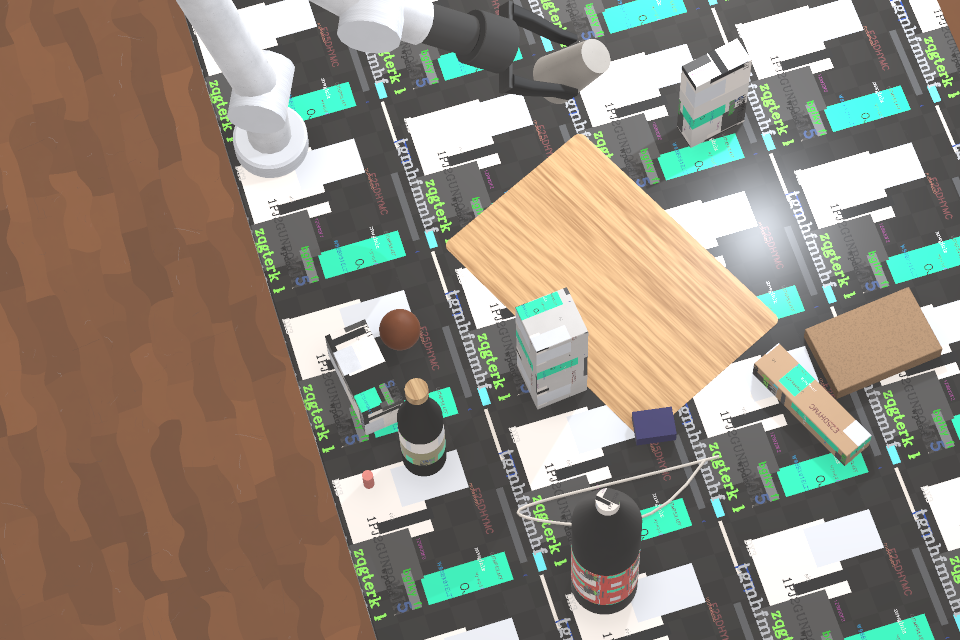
In terms of distance to the camera, between the spot at pixel (199, 98) and the bottle at (421, 430) the larger belongs to the spot at pixel (199, 98).
The box at (713, 93) has a depth from the camera of 3.85 meters.
The camera depth at the spot at pixel (763, 165) is 3.96 meters.
The photo places the spot at pixel (735, 554) at a depth of 3.72 meters.
Going straight from the bottle at (421, 430) to the box at (713, 93) covers 0.64 meters.
Measured from the camera, the spot at pixel (491, 41) is 3.56 meters away.
